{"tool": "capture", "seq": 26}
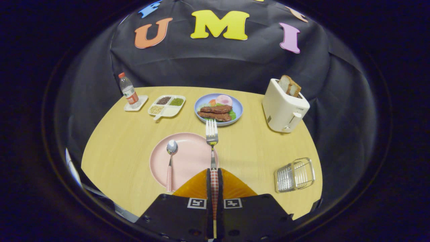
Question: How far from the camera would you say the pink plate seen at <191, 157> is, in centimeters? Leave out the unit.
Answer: 30.5

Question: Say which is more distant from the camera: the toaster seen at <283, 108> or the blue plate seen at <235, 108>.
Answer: blue plate

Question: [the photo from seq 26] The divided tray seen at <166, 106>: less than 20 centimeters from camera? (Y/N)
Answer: N.

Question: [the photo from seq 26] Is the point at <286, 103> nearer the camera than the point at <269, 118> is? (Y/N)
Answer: Y.

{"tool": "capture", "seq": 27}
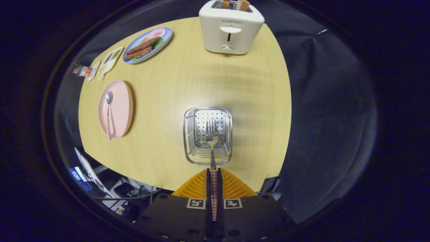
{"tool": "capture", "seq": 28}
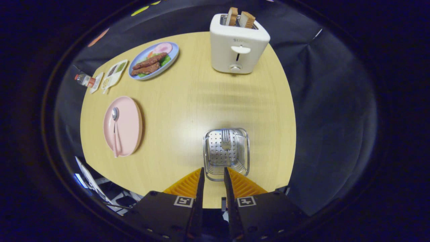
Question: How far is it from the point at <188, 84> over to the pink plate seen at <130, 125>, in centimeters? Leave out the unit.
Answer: 23.9

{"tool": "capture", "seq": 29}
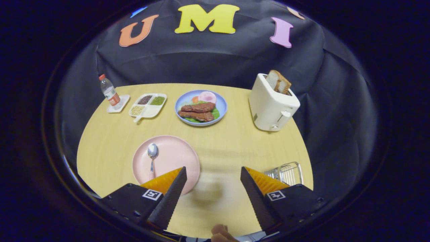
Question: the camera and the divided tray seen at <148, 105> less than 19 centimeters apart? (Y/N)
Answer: N.

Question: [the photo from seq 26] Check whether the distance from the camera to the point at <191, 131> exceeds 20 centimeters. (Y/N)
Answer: Y.

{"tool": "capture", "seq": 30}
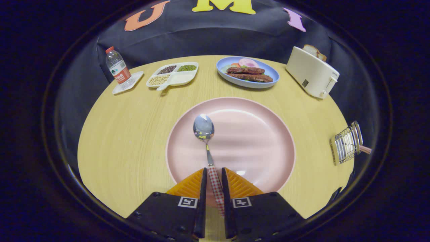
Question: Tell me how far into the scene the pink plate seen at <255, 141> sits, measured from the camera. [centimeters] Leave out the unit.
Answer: 17.9

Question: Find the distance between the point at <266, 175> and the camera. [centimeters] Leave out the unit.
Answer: 14.1

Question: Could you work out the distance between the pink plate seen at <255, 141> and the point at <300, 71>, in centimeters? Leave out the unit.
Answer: 37.7

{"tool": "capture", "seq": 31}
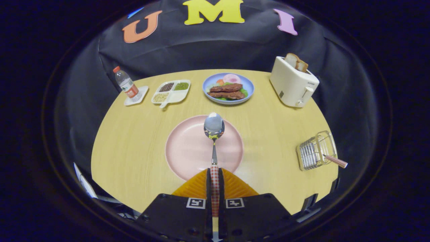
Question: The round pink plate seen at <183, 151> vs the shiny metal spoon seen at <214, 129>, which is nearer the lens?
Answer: shiny metal spoon

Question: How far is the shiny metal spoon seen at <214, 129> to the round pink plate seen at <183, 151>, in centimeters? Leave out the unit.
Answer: 15.2

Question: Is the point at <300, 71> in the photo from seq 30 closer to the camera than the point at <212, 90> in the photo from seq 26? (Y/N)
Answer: Y.

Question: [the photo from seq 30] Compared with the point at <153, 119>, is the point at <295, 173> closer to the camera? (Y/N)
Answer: Y.

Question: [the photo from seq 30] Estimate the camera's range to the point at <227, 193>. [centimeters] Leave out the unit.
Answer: 8.5

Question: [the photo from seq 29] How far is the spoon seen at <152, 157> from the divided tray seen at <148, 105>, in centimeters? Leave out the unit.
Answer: 26.6

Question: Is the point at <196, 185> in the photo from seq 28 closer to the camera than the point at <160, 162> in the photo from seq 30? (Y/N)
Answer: Y.

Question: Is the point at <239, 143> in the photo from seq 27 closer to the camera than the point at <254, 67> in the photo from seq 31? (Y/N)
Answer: Y.

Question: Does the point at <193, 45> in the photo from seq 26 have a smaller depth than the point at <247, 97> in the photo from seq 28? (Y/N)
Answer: N.

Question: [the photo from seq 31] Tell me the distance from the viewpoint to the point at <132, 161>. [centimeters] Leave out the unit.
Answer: 25.5

